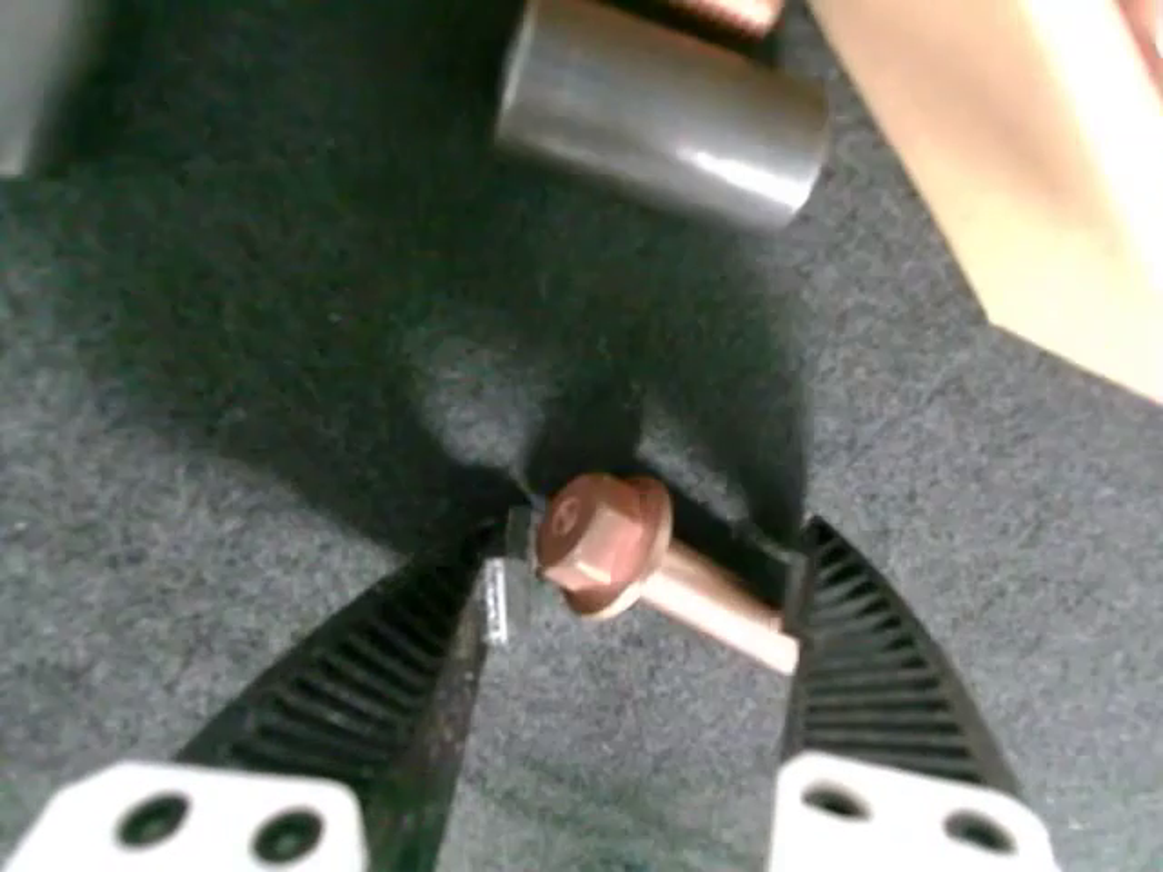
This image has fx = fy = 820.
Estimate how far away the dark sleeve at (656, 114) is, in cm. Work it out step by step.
Real span ≈ 3.5 cm
Edges: (507, 58), (818, 175)
Span in the image = sqrt((818 - 507)^2 + (175 - 58)^2) = 332 px
Distance = focal length * real span / span in the image = 820 * 3.5 / 332 = 8.6 cm
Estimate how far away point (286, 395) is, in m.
0.10
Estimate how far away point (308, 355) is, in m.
0.10
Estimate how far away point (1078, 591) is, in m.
0.12
